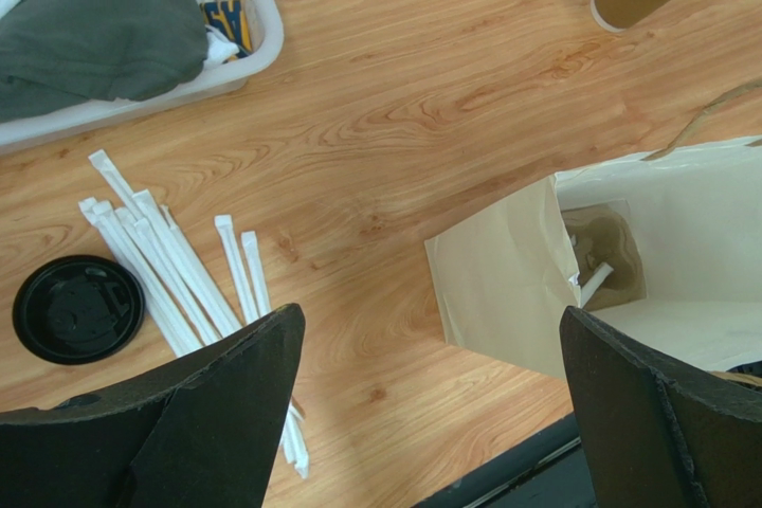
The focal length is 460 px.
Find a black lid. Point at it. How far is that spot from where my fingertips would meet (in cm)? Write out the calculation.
Where the fingertips would meet: at (431, 314), depth ~ 14.9 cm
Black lid: at (78, 302), depth ~ 38.7 cm
Ahead = object depth - fingertip depth = 38.7 - 14.9 = 23.8 cm
Right of the fingertips ~ -30.3 cm
Down from the fingertips ~ 1.9 cm
Total distance = sqrt(ahead**2 + right**2 + down**2) = sqrt(23.8**2 + (-30.3)**2 + 1.9**2) = 38.6 cm
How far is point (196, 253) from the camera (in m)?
0.42
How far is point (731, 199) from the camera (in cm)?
36.1
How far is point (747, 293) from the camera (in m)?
0.36
